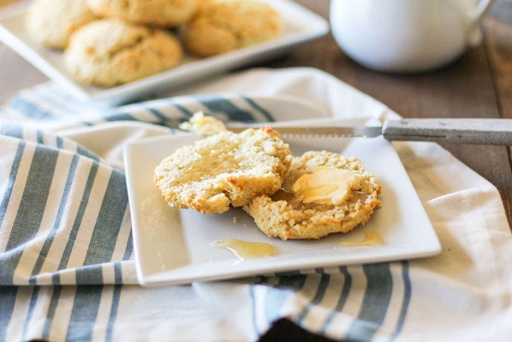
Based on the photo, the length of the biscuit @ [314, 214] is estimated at 69 millimetres.
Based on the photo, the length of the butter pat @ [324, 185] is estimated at 35 millimetres.
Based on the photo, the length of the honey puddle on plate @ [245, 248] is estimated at 35 millimetres.
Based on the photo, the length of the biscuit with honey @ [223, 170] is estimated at 78 millimetres.
